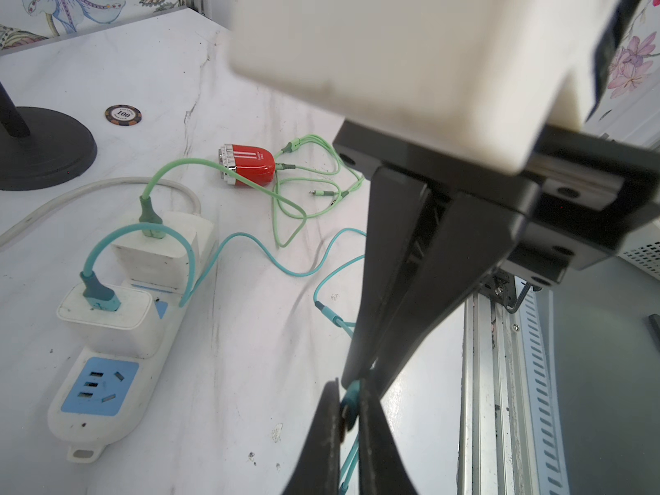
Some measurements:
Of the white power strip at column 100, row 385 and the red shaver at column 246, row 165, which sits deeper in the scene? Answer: The red shaver.
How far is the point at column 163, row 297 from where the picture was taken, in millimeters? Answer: About 259 mm.
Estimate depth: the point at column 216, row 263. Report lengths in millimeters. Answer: About 319 mm.
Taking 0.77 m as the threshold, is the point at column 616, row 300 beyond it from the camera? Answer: No.
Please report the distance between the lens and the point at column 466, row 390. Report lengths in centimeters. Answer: About 32 cm.
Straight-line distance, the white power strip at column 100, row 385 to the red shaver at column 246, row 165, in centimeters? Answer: About 25 cm.
